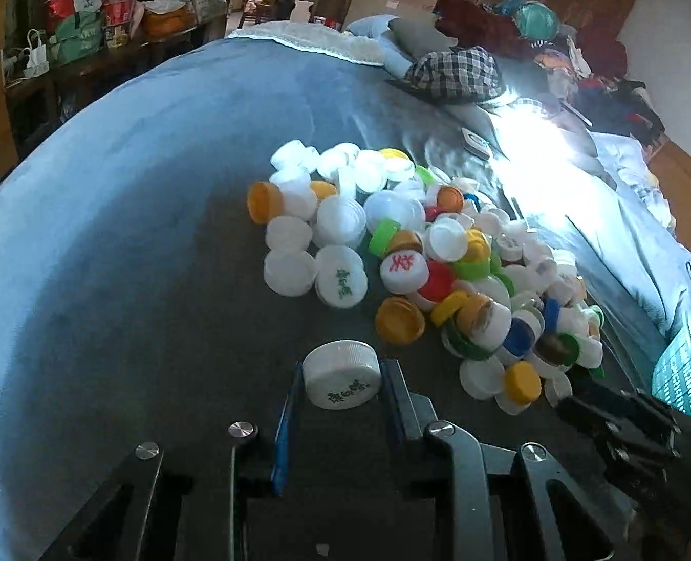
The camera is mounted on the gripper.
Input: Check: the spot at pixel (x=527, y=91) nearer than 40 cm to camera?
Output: No
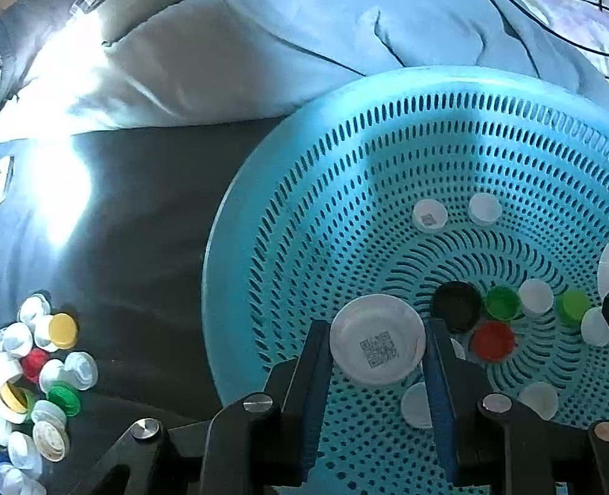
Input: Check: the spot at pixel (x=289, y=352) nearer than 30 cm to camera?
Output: Yes
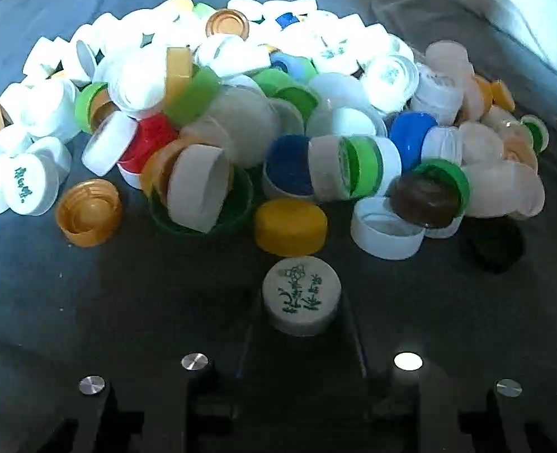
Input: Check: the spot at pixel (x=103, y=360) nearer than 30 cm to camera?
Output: Yes
